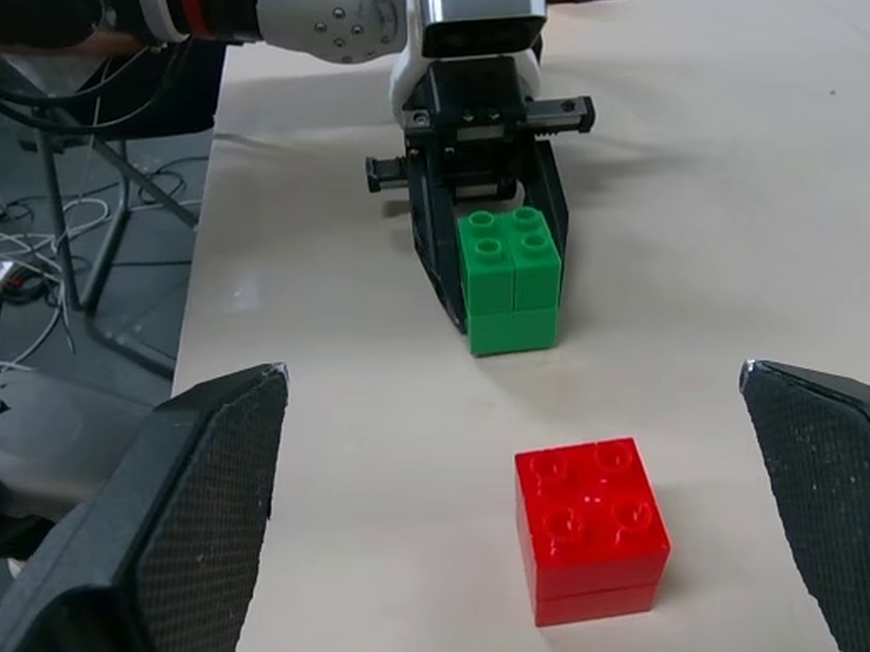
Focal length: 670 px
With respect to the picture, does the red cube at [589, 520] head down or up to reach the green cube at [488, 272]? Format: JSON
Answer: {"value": "up"}
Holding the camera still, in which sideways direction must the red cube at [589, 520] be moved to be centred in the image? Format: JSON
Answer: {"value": "left"}
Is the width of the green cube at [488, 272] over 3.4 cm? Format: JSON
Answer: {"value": false}
